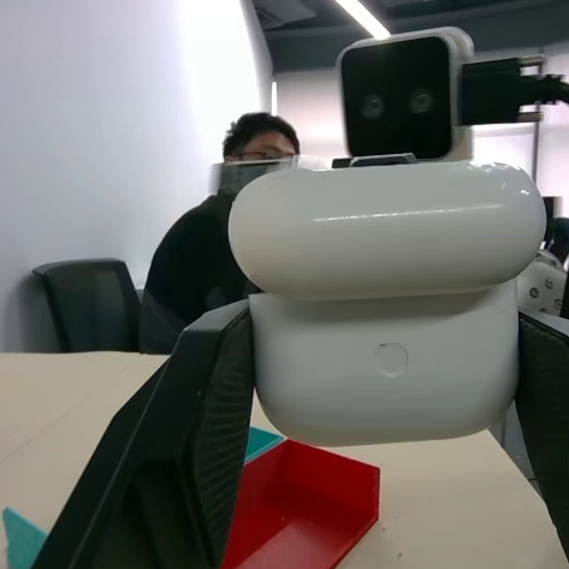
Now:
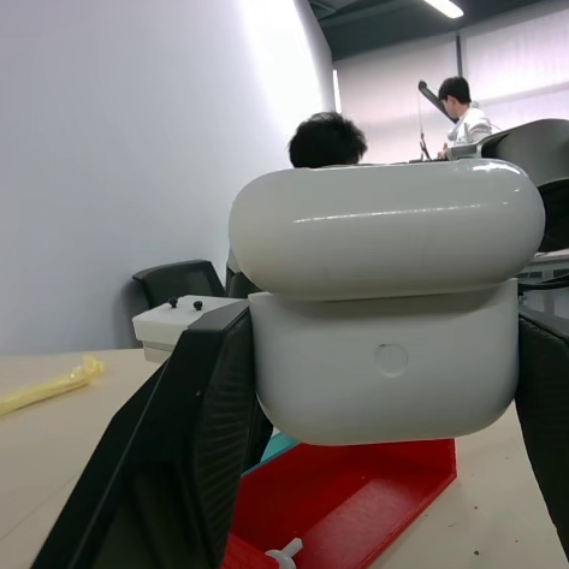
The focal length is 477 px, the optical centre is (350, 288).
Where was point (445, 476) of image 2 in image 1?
[367, 520]
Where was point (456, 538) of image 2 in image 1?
out of view
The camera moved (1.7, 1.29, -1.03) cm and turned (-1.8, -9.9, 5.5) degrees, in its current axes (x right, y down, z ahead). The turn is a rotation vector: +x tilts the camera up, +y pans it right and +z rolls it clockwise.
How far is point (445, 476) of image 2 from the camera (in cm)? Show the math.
Same point in image 1: (367, 520)
Lens distortion: small
Corrected for the turn = (367, 520) rotated by (1.8, 9.9, -5.5) degrees = (472, 501)
Disparity in x = 472 - 445 = 27 px
Pixels from centre = 472 - 350 = 122 px
Depth = (focal length * move right - pixels from centre * move ahead) / disparity = (477 * 1.7 - 122 * (-1.03)) / 27 = (810.9 - (-125.66)) / 27 = 936.56 / 27 = 34.7 cm
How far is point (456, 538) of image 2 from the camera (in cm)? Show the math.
Same point in image 1: out of view, so can't triangulate
Estimated depth ≈ 29.0 cm
